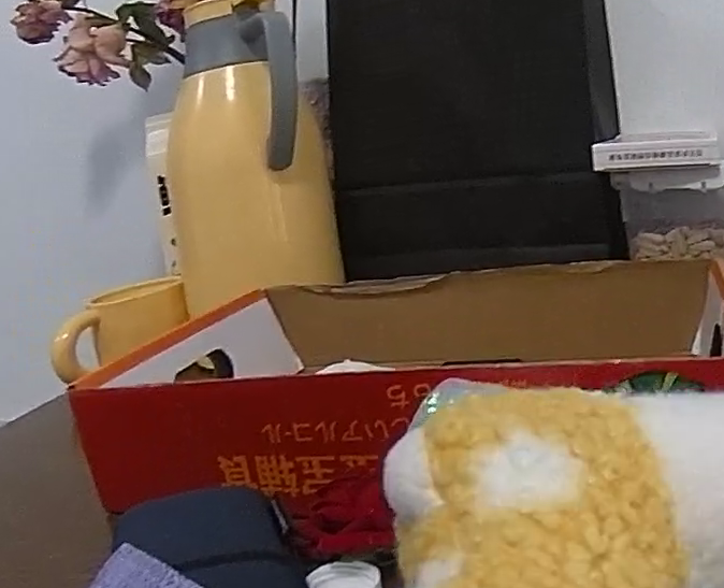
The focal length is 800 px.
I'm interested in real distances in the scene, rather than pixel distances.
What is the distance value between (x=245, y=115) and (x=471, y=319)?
25.2 cm

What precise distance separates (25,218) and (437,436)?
1137mm

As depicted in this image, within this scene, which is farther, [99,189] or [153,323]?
[99,189]

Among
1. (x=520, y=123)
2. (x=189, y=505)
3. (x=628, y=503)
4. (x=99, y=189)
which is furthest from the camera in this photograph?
(x=99, y=189)

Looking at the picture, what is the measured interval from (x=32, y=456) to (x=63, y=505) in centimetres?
12.4

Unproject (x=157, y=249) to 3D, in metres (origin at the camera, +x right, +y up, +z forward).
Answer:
(-0.270, 0.064, 1.029)

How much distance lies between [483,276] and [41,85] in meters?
0.831

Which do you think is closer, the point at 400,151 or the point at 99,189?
the point at 400,151

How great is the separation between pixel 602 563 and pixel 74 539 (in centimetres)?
34.6

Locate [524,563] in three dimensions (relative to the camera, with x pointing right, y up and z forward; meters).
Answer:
(0.024, -0.041, 0.114)

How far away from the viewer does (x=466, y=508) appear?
13.1 centimetres

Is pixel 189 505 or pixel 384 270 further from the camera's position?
pixel 384 270

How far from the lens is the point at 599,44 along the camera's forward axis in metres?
0.660

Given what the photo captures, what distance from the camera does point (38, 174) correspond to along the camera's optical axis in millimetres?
1111

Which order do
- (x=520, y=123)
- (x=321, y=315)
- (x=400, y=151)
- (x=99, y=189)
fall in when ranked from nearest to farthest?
1. (x=321, y=315)
2. (x=520, y=123)
3. (x=400, y=151)
4. (x=99, y=189)

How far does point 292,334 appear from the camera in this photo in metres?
0.602

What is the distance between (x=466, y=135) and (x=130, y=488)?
0.434 m

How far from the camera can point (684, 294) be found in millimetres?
491

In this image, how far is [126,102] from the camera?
1009 millimetres

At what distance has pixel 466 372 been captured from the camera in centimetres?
31.5

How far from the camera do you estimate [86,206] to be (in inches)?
42.36

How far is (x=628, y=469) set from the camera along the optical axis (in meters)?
0.130

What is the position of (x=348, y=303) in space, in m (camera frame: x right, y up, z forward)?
(-0.010, -0.007, 0.581)
